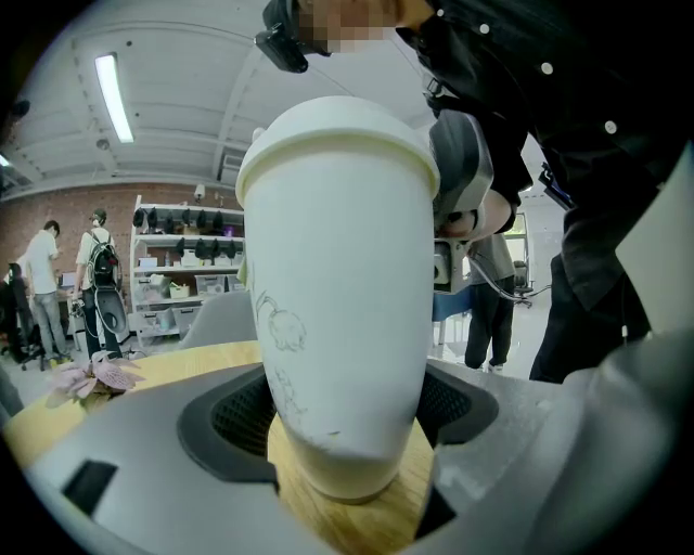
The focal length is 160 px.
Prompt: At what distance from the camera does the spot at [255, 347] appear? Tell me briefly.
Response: Around 1.0 feet.

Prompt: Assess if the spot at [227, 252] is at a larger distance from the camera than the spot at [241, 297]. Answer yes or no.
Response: Yes.

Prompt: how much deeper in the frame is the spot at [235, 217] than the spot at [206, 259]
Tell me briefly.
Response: Around 1.1 feet deeper.

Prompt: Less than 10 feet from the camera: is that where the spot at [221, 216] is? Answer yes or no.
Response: Yes.

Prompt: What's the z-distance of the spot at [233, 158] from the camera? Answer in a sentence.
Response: The camera is 6.2 feet from the spot at [233, 158].

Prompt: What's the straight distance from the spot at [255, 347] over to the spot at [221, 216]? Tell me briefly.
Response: Approximately 8.7 feet.

